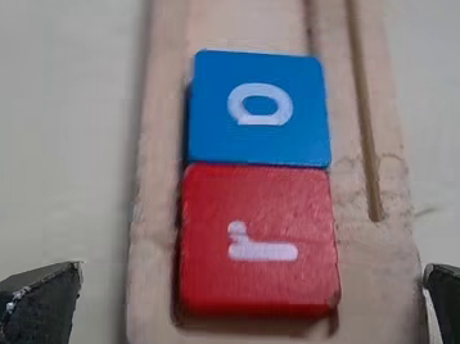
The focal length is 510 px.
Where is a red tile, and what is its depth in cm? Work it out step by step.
Location: (260, 256)
Opposite edges: (181, 238), (334, 242)
Apparent size = √((334 − 181)² + (242 − 238)²) = 153 px
Real size ≈ 2.9 cm
Depth = focal length × real size ÷ apparent size = 510 × 2.9 ÷ 153 = 9.7 cm
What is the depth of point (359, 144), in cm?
11.3
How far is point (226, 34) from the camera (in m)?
0.126
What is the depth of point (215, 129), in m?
0.105
